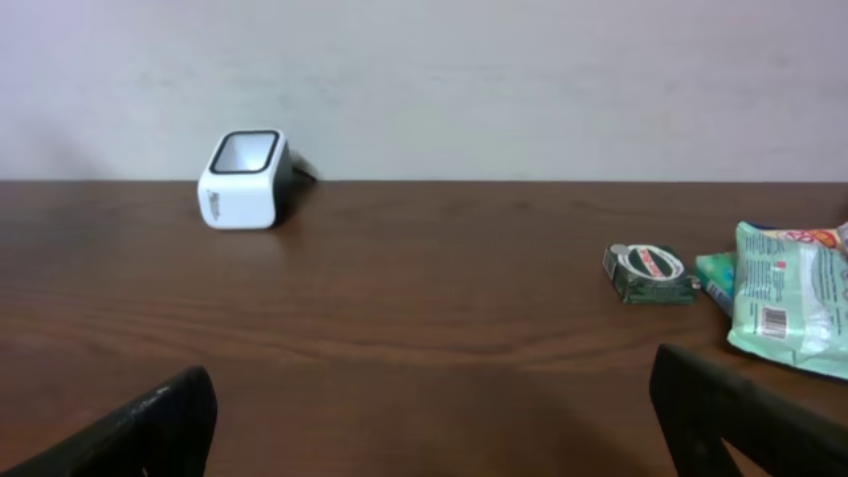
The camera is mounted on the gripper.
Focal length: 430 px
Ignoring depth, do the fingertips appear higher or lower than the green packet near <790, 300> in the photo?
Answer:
In the photo, the fingertips appear lower than the green packet near <790, 300>.
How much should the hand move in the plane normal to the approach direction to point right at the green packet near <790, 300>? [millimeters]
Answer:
It's 267 millimeters right and 99 millimeters down in the gripper's frame.
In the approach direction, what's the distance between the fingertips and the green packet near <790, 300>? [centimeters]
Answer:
Close to 19.2 centimeters.
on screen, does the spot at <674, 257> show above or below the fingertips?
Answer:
The spot at <674, 257> appears above the fingertips in the image.
